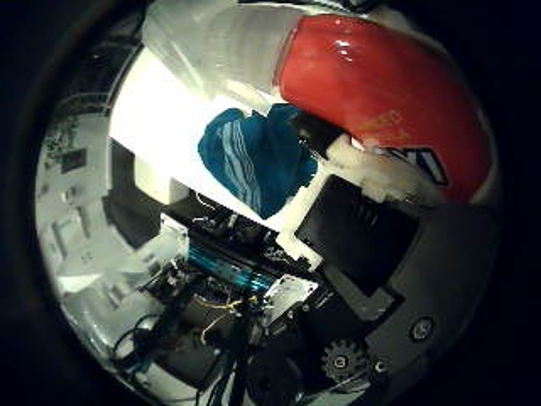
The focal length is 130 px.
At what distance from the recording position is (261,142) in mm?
244

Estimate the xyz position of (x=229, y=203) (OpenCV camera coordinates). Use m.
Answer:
(-0.132, 0.013, 0.404)

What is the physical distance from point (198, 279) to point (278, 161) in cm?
49.0

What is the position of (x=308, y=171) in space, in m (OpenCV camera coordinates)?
(0.097, -0.072, 0.320)

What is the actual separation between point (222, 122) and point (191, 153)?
17.7 cm

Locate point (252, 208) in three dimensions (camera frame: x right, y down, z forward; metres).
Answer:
(-0.046, 0.023, 0.335)

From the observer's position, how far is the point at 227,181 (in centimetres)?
35.8

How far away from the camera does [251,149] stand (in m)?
0.245

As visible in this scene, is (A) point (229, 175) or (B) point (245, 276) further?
(B) point (245, 276)

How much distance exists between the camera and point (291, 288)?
391 millimetres

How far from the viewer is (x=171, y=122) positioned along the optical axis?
0.354m

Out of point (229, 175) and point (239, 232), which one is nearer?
point (229, 175)

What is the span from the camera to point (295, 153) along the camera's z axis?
258mm

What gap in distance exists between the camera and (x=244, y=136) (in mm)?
232

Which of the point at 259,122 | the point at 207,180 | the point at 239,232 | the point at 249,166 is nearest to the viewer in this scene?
the point at 259,122

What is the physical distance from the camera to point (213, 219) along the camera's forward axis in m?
0.428

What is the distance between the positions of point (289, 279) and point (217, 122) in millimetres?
507

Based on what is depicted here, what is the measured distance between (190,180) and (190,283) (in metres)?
0.363

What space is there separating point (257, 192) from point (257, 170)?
0.056 m

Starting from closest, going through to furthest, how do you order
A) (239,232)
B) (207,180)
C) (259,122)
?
(259,122)
(207,180)
(239,232)

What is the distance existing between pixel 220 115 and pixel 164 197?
0.901 metres

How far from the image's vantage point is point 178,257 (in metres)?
0.412

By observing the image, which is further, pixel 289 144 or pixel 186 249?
pixel 186 249
